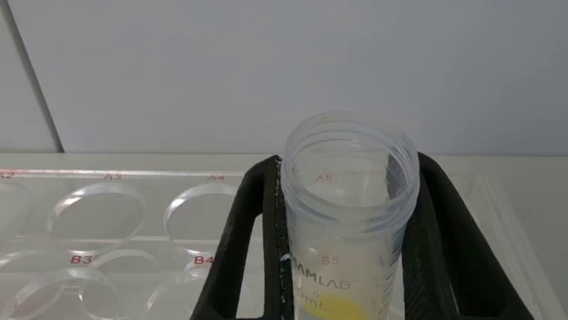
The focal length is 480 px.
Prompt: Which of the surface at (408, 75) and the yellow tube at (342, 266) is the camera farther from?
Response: the surface at (408, 75)

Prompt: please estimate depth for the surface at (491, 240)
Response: ~24.2 cm

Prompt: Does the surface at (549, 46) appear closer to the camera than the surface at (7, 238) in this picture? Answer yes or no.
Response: no

